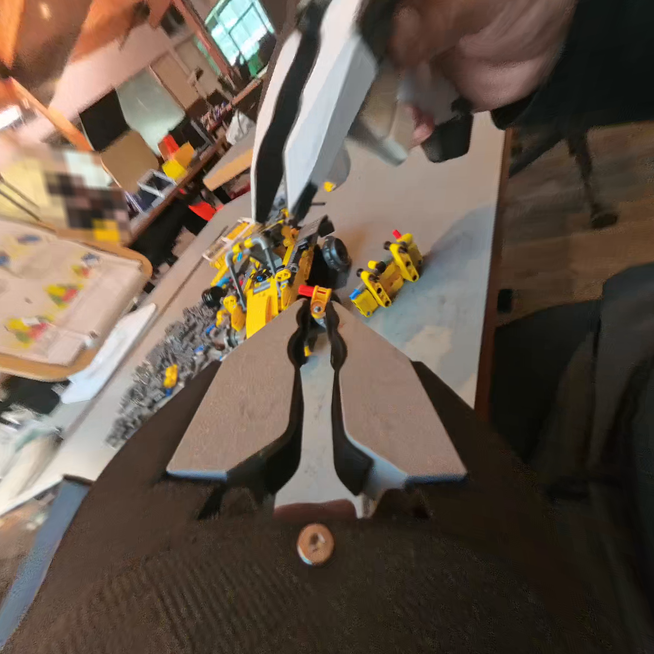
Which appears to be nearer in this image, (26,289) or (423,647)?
(423,647)

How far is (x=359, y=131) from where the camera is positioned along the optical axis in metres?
0.136

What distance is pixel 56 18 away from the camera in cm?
396.5

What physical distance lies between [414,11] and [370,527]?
0.184m

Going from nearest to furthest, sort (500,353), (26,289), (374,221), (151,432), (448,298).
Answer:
(151,432)
(448,298)
(500,353)
(374,221)
(26,289)

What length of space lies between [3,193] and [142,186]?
4466mm

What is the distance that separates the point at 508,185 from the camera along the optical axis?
4.292 feet

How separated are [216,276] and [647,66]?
1.821 feet

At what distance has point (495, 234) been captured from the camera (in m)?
0.250

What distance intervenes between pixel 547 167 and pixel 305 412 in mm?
1518

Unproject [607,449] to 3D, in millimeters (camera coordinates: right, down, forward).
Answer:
(177, 78, 196)

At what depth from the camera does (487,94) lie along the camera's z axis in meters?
0.180

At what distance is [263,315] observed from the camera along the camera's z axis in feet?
0.898

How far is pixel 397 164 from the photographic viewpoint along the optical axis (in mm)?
155

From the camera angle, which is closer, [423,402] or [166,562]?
[166,562]

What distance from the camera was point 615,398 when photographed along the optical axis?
0.674 feet

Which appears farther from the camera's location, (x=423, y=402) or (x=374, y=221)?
(x=374, y=221)

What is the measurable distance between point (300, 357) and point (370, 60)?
11.4cm

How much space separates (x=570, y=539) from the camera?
196 millimetres

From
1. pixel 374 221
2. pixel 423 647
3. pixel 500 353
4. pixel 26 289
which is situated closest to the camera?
pixel 423 647

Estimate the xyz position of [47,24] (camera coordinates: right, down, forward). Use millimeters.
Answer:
(-3792, -4081, 4070)

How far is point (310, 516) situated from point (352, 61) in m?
0.173

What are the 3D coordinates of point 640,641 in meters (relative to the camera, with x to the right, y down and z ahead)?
(0.151, 0.152, 0.148)
